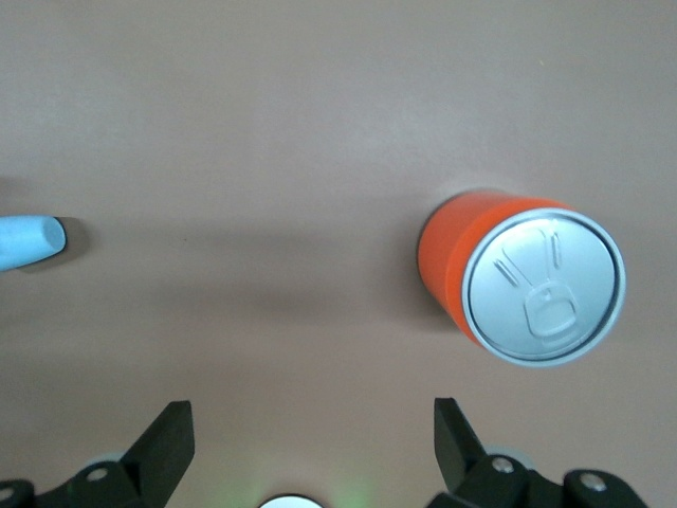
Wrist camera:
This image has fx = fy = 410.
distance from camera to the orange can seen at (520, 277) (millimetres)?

409

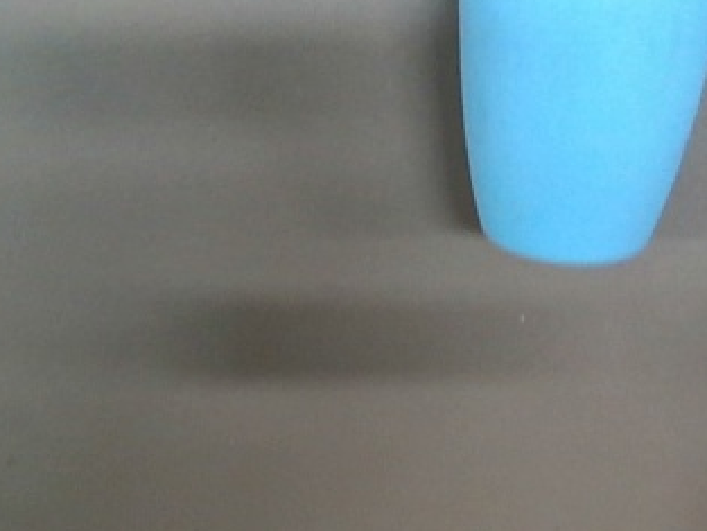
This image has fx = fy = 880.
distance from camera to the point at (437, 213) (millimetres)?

306

